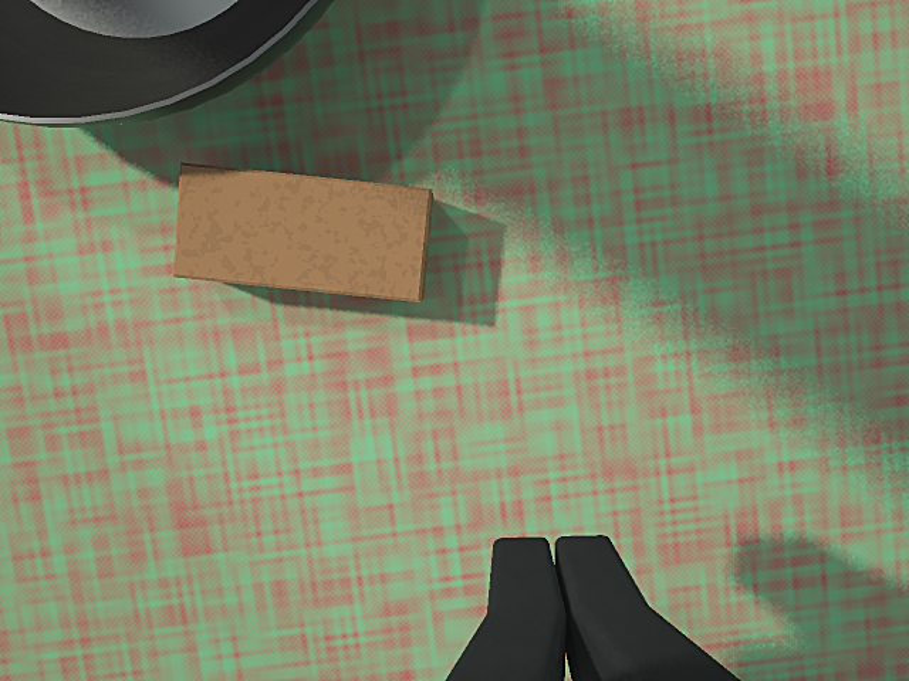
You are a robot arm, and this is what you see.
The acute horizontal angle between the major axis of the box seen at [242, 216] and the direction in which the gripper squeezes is 7°.
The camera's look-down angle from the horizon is 84°.
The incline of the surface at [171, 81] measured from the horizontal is 45°.
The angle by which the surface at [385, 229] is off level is 0°.
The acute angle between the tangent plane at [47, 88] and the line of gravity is 41°.
